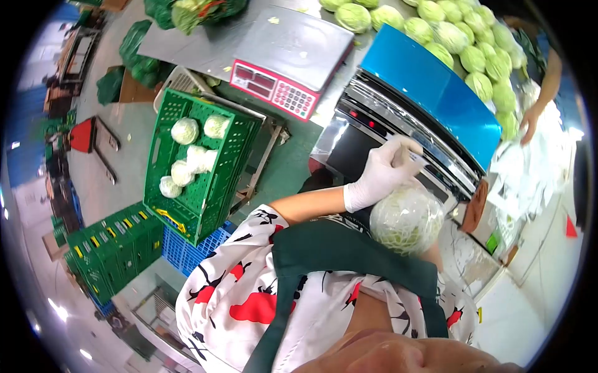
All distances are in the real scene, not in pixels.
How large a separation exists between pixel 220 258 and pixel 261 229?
9.8cm

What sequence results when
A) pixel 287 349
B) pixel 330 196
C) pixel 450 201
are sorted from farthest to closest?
pixel 450 201 → pixel 330 196 → pixel 287 349

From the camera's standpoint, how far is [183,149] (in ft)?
2.836

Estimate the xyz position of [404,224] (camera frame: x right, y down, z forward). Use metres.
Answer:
(0.148, 0.053, 0.229)

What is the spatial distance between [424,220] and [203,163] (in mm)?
816

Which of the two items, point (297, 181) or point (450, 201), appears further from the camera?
point (297, 181)

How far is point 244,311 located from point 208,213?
0.676 metres

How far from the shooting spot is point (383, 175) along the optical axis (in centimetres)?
26.7

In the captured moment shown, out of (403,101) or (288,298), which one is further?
(403,101)

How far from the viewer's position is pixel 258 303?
0.559 ft

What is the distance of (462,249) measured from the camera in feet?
2.050

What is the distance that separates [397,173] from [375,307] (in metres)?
0.190

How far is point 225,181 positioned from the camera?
2.545 feet

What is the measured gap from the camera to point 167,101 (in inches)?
24.78

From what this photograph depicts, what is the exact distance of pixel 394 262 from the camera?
21.0 cm

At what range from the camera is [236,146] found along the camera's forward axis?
2.300ft

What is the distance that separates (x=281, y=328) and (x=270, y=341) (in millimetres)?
18

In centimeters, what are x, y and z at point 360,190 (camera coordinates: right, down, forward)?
(10.5, 0.9, 30.0)

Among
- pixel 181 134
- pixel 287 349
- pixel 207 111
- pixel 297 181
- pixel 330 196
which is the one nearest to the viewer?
pixel 287 349

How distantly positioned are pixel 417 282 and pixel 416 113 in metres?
0.387

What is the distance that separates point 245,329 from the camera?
14.3cm

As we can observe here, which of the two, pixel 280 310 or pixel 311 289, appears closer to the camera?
pixel 280 310

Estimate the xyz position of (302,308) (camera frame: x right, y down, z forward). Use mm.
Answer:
(7, 128, 169)
